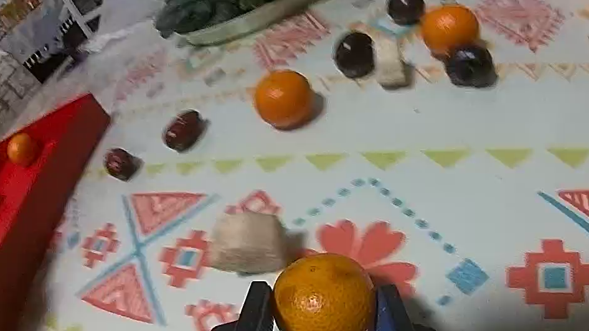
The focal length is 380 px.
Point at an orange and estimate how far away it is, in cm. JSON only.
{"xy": [324, 293], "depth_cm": 10.9}
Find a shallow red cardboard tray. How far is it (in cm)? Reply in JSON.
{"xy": [33, 193], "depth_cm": 23.3}
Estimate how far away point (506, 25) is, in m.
0.23
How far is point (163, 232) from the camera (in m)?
0.20
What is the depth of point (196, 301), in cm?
16.9
